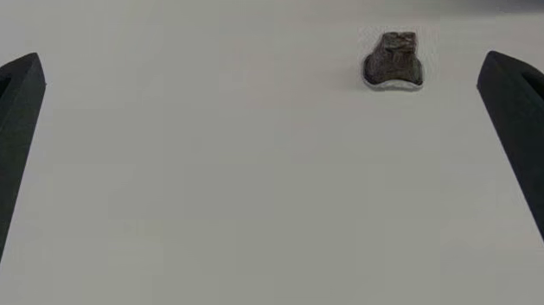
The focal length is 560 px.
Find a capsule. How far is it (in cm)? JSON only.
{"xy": [393, 59], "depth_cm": 30.8}
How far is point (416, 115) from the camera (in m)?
0.29
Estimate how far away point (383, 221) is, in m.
0.25
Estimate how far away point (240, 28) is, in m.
0.36
